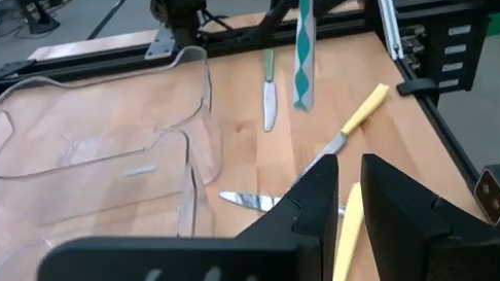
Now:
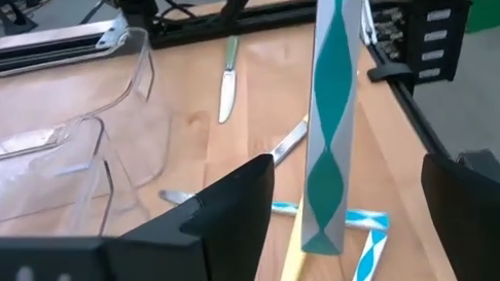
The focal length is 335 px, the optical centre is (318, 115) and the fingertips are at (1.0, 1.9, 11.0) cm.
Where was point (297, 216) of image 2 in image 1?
[345, 217]
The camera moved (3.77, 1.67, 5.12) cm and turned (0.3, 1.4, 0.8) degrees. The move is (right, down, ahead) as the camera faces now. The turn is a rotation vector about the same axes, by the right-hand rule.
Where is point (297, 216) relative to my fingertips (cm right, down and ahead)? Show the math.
Match in image 1: (345, 217)
Lens distortion: small
Without the rotation = (345, 217) rotated by (-0.3, -1.4, -0.8) degrees = (338, 218)
Parallax in x = 338 - 297 = 41 px
Pixels from centre = 338 - 318 = 20 px
Depth = (focal length * move right - pixels from centre * move ahead) / parallax = (335 * 3.77 - 20 * 5.12) / 41 = (1262.95 - 102.4) / 41 = 1160.55 / 41 = 28.3 cm
Right of the camera = (x - centre x) * depth / focal length = (297 - 318) * 28.3 / 335 = -1.8 cm
Down from the camera = (y - centre y) * depth / focal length = (216 - 115) * 28.3 / 335 = 8.5 cm
Offset = (right, down, depth) - fingertips = (-1.8, 8.5, 28.3) - (1.0, 1.9, 11.0) = (-2.8, 6.6, 17.3) cm
Between the fingers? no
